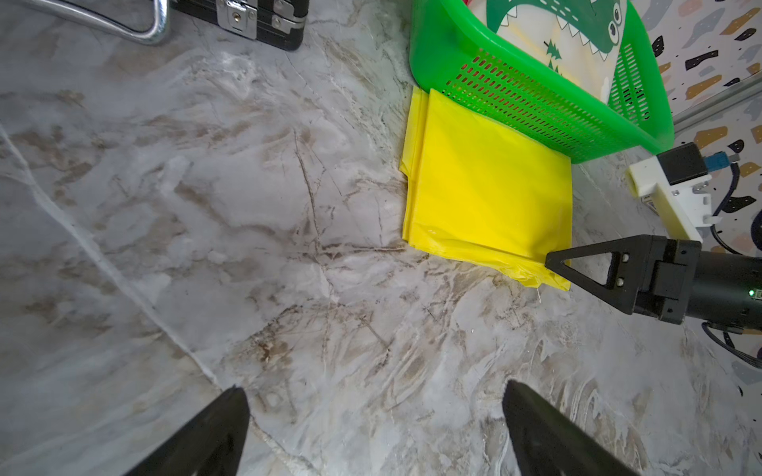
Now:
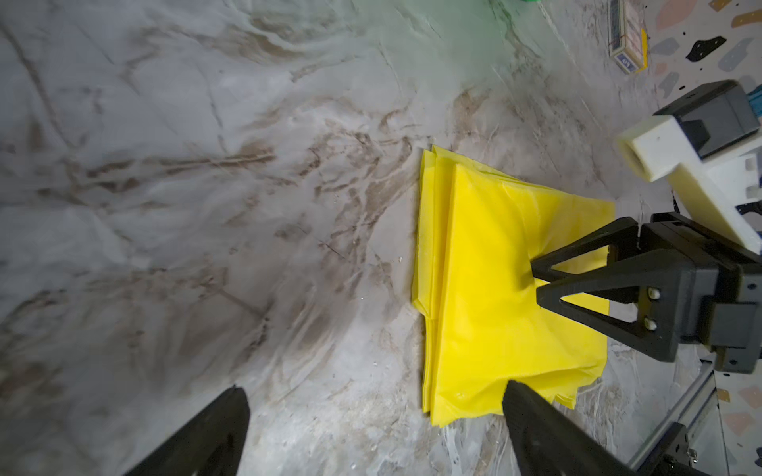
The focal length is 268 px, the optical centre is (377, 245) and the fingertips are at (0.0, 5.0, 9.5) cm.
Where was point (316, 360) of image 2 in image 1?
[413, 388]
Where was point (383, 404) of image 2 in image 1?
[453, 439]
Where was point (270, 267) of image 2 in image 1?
[395, 316]
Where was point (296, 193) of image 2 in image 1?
[414, 273]
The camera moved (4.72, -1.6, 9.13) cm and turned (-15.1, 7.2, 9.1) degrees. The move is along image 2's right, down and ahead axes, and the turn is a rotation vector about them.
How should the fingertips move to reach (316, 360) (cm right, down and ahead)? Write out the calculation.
Match in image 1: (413, 388)
Lens distortion: small
Corrected for the turn = (413, 388) rotated by (15.1, -7.2, -9.1) degrees = (392, 302)
Disparity in x = 392 − 316 = 76 px
Pixels from centre = 392 − 377 = 15 px
Depth = (focal length × move right − pixels from centre × move ahead) / disparity = (268 × 4.72 − 15 × 9.13) / 76 = (1264.96 − 136.95) / 76 = 1128.01 / 76 = 14.8 cm
Right of the camera ≈ -3.4 cm
Down from the camera ≈ 5.9 cm
Offset = (right, down, depth) − fingertips = (-3.4, 5.9, 14.8) − (0.0, 5.0, 9.5) = (-3.4, 0.9, 5.3) cm
Would the fingertips close on that exact spot? no
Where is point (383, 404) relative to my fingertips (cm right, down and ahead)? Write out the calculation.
Match in image 1: (453, 439)
Lens distortion: small
Corrected for the turn = (453, 439) rotated by (15.1, -7.2, -9.1) degrees = (430, 334)
Disparity in y = 334 − 404 = -70 px
Pixels from centre = 334 − 245 = 89 px
Depth = (focal length × move down − pixels from centre × move ahead) / disparity = (268 × (-1.6) − 89 × 9.13) / (-70) = (-428.8 − 812.57) / (-70) = -1241.37 / (-70) = 17.7 cm
Right of the camera ≈ 0.4 cm
Down from the camera ≈ 9.8 cm
Offset = (right, down, depth) − fingertips = (0.4, 9.8, 17.7) − (0.0, 5.0, 9.5) = (0.4, 4.8, 8.2) cm
Would the fingertips close on that exact spot? no
